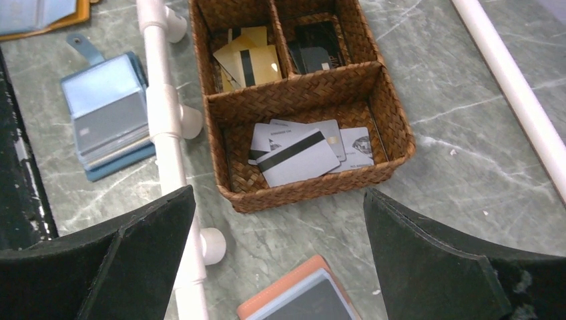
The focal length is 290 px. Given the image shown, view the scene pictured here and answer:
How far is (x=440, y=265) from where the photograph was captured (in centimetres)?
7.4

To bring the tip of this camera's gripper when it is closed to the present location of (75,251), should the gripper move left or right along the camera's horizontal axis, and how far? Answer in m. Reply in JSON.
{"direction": "left", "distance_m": 0.045}

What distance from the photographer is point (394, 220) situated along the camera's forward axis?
4.14 inches

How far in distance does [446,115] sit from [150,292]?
1.227 ft

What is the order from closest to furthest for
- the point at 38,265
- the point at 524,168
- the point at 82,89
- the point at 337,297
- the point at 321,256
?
the point at 38,265 → the point at 337,297 → the point at 321,256 → the point at 524,168 → the point at 82,89

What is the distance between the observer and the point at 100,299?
76 millimetres

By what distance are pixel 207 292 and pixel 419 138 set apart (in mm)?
302

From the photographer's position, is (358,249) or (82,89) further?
(82,89)

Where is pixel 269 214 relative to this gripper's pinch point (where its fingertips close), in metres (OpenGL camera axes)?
(-0.016, -0.045, -0.182)

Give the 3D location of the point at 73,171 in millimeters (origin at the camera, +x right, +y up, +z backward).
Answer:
(-267, -15, -355)

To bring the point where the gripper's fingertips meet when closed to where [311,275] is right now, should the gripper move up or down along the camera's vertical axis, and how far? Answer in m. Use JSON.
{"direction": "down", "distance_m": 0.102}

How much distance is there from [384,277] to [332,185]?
0.176m

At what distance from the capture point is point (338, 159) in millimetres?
342

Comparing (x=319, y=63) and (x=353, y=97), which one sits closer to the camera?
(x=353, y=97)

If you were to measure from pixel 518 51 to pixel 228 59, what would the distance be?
39.5 centimetres

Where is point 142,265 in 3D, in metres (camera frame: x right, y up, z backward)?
(-0.049, -0.036, -0.098)

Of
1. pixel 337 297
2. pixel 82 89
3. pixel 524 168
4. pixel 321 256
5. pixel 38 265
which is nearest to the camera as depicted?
pixel 38 265

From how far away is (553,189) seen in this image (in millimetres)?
329

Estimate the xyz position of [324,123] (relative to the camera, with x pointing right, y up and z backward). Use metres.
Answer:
(0.044, 0.043, -0.356)

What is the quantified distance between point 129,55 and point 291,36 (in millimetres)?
225

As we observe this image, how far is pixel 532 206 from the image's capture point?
12.77 inches

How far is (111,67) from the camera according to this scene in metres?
0.386

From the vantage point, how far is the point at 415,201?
1.085 ft

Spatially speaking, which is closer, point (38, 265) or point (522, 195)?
point (38, 265)

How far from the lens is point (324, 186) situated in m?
0.288

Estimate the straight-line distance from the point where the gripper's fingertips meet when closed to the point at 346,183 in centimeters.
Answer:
15.9

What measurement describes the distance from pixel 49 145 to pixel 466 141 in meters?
0.524
